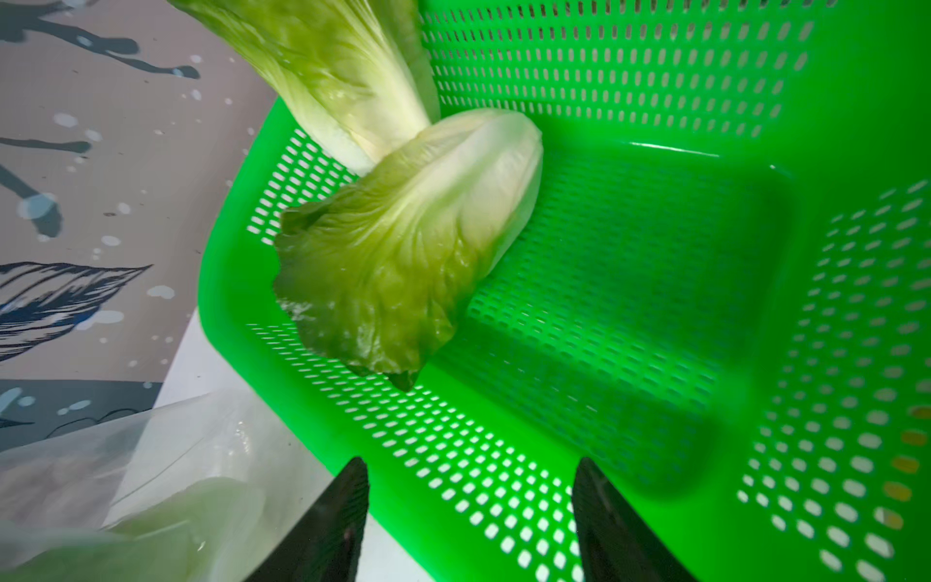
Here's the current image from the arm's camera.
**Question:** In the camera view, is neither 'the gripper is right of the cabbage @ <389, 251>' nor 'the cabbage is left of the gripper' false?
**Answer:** yes

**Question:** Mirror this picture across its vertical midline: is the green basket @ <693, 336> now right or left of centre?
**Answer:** left

